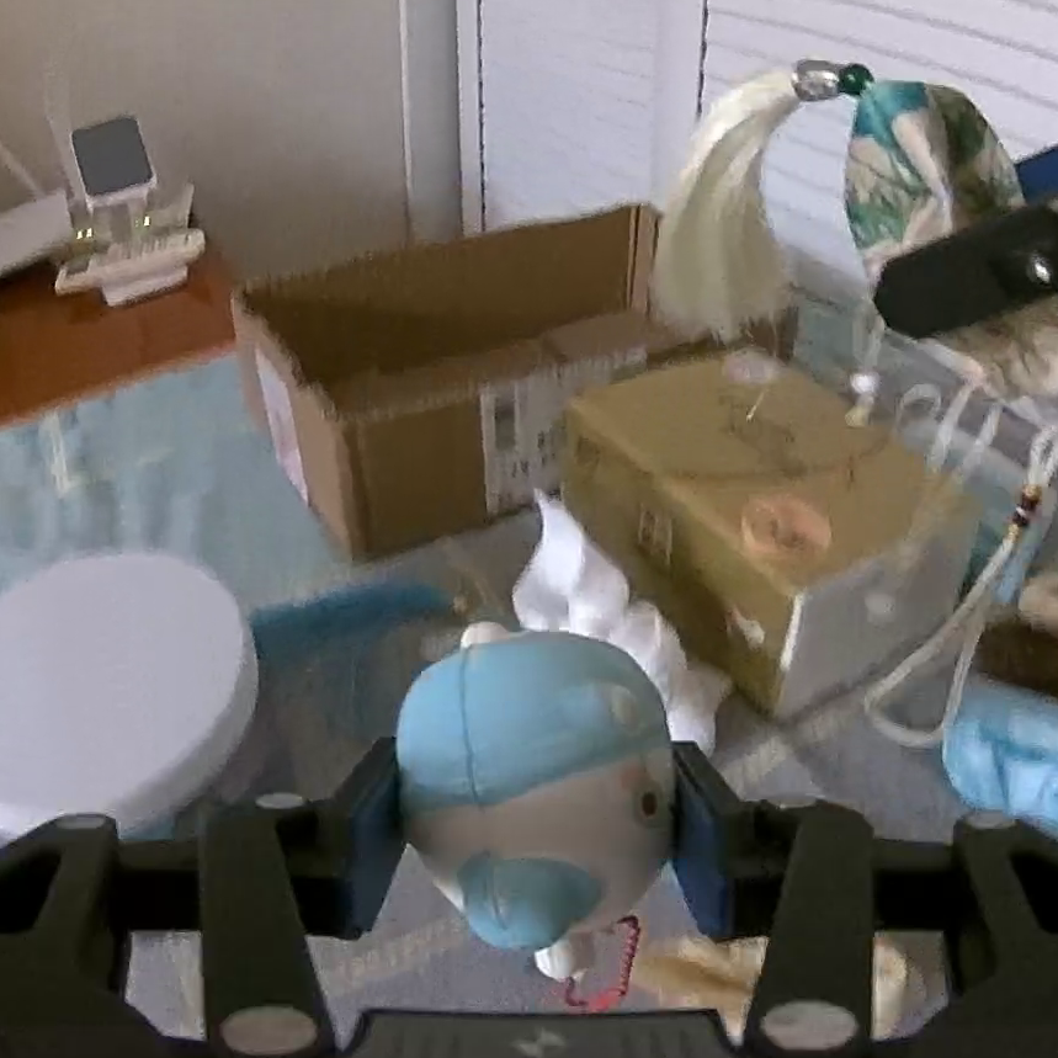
Question: A hand reaching in from which edge of the photo is more likely to knock the cardboard box @ (723, 479), left or right?
Answer: right

Question: Which side of the cardboard box @ (723, 479) do I nudge, right or left, so it ends up closer to the middle of the image?
Answer: right

